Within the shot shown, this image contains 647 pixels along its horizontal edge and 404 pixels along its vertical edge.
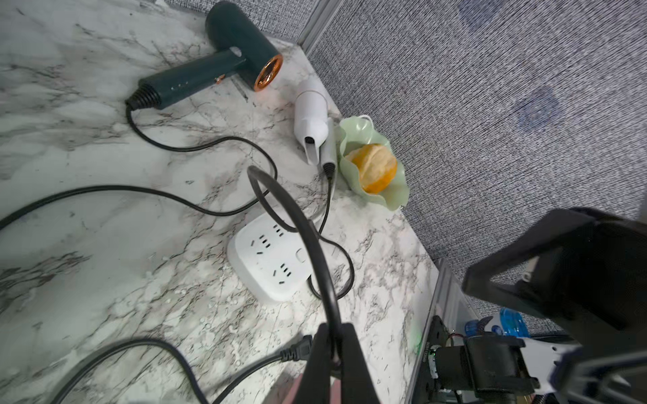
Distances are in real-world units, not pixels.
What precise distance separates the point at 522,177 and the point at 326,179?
1.481 feet

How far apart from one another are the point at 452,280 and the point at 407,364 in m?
0.329

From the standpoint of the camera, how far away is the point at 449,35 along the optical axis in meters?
0.500

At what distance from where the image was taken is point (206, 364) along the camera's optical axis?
0.210 m

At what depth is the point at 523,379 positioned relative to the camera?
30.6 centimetres

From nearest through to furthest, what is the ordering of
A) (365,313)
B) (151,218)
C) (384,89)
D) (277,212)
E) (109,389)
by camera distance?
(109,389) < (151,218) < (277,212) < (365,313) < (384,89)

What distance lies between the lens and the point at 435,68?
1.741 ft

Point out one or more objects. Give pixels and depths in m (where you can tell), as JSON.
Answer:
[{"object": "black cord", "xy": [311, 245]}, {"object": "white square power strip", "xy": [276, 259], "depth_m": 0.269}]

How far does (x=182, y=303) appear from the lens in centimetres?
21.7

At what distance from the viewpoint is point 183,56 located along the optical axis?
335 mm

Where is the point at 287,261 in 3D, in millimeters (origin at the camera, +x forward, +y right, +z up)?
(278, -53, -65)

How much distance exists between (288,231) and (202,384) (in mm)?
163

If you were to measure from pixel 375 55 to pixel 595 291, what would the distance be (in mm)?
622

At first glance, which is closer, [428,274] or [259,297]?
[259,297]

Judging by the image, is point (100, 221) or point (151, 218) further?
point (151, 218)

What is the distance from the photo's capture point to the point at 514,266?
123mm

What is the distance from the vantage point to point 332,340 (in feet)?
0.267

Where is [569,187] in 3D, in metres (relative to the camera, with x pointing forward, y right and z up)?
(0.482, 0.510, 0.038)
